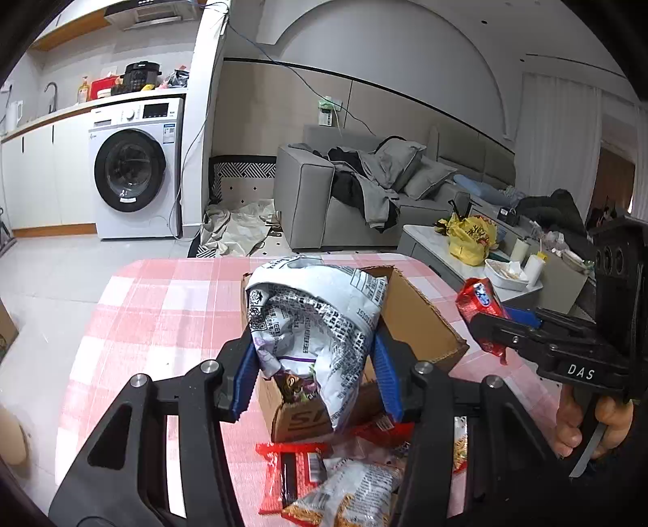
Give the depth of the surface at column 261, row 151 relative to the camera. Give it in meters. 1.970 m.
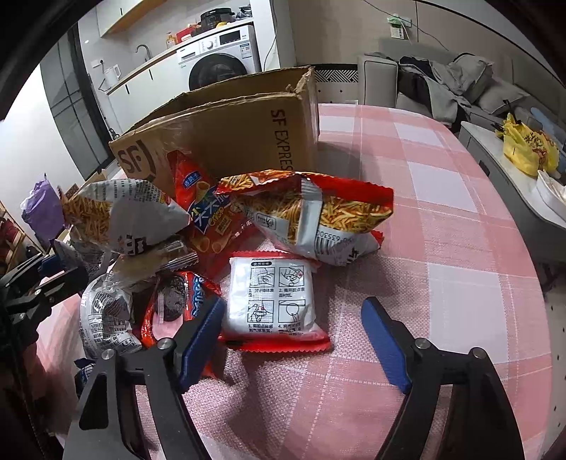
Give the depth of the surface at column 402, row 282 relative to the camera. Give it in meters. 0.136 m.
